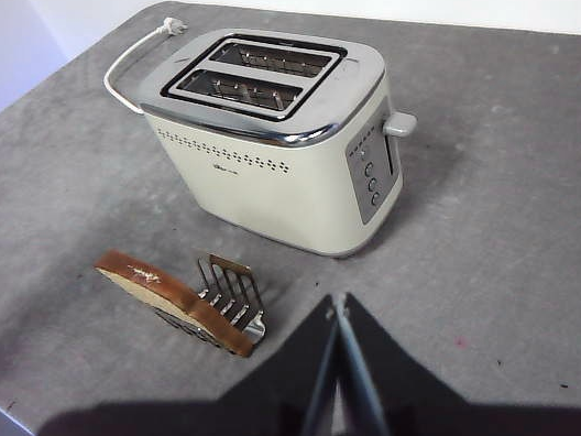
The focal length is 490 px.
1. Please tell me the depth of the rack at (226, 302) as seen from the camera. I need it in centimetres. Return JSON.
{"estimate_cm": 52.6}
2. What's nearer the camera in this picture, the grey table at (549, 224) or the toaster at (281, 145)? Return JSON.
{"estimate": "toaster"}
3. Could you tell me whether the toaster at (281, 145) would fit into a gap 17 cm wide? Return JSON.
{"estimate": false}
